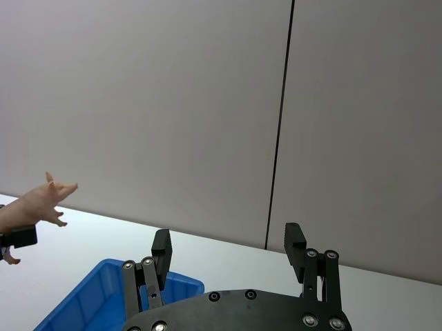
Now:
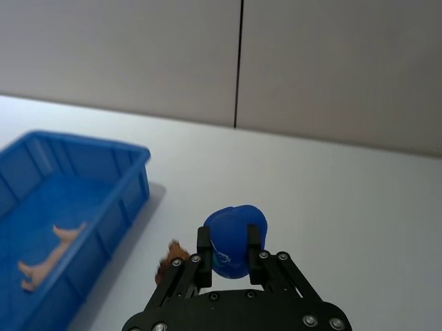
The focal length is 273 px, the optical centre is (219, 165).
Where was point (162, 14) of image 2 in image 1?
[212, 161]
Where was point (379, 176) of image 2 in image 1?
[403, 309]
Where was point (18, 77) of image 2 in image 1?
[83, 194]
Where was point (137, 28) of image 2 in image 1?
[190, 168]
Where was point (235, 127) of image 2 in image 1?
[266, 249]
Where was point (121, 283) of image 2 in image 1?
out of view
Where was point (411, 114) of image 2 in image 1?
[424, 250]
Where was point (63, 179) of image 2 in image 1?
[122, 301]
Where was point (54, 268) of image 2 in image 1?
out of view
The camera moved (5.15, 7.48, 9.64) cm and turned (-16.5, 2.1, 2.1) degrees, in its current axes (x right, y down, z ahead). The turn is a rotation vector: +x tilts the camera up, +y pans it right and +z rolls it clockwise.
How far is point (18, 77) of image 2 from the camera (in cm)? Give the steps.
In image 1: (83, 194)
Lens distortion: small
Without the rotation = (83, 194) rotated by (16.5, -2.1, -2.1) degrees = (69, 120)
Shift in x = 69 - 18 = 51 px
Pixels from centre = 69 - 219 = -150 px
Depth = (focal length · move right - pixels from centre · move ahead) / shift = (273 · 5.15 - (-150) · 9.64) / 51 = (1405.95 - (-1446)) / 51 = 2851.95 / 51 = 55.9 cm
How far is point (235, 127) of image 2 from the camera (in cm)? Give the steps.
In image 1: (266, 249)
Lens distortion: small
Without the rotation = (266, 249) rotated by (16.5, -2.1, -2.1) degrees = (255, 166)
Shift in y = 166 - 127 = 39 px
Pixels from centre = 166 - 165 = 1 px
Depth = (focal length · move down - pixels from centre · move ahead) / shift = (273 · 7.48 - 1 · 9.64) / 39 = (2042.04 - 9.64) / 39 = 2032.4 / 39 = 52.1 cm
